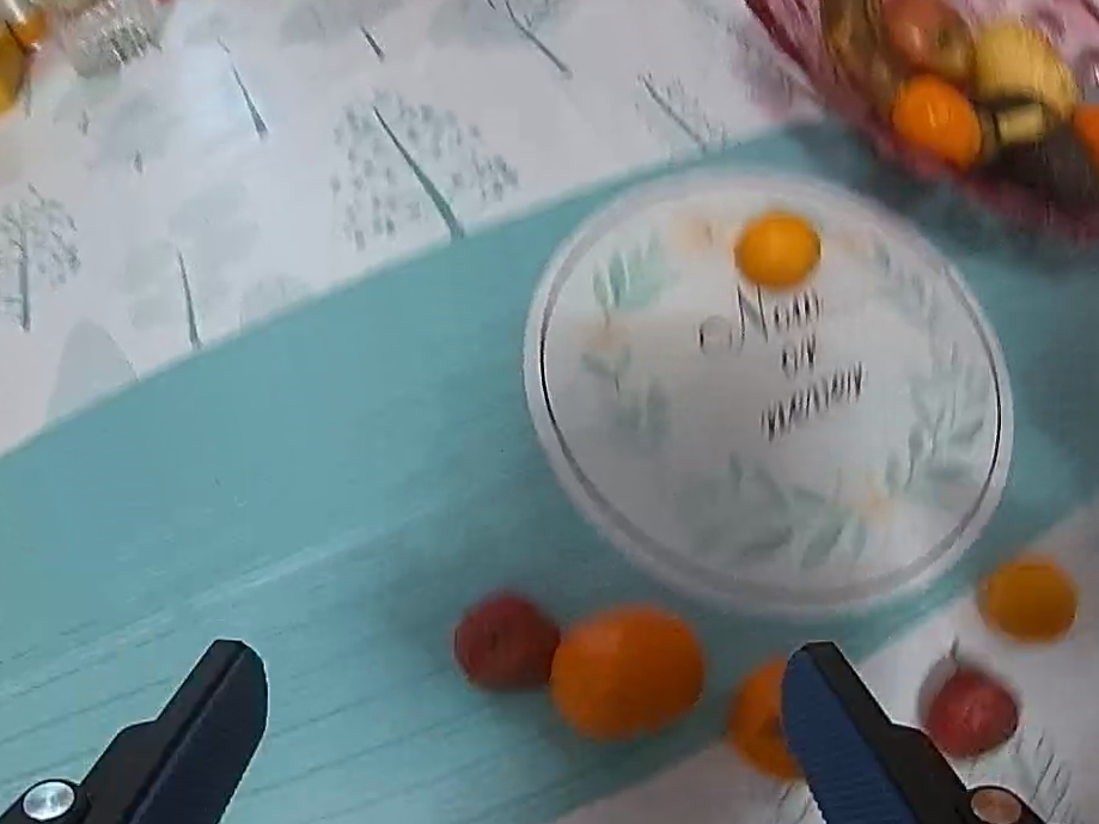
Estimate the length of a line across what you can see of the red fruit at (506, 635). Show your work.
Physical span: about 3.1 cm
Edge pixels: (490, 691), (519, 596)
Span in the image = sqrt((519 - 490)^2 + (691 - 596)^2) = 99 px
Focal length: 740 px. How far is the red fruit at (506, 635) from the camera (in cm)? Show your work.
Depth = focal length * physical span / span in the image = 740 * 3.1 / 99 = 23.2 cm
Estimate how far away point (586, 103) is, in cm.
35.0
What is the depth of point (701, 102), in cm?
34.4
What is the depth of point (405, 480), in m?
0.27
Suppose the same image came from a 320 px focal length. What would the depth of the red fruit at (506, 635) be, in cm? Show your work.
Depth = focal length * physical span / span in the image = 320 * 3.1 / 99 = 10.0 cm
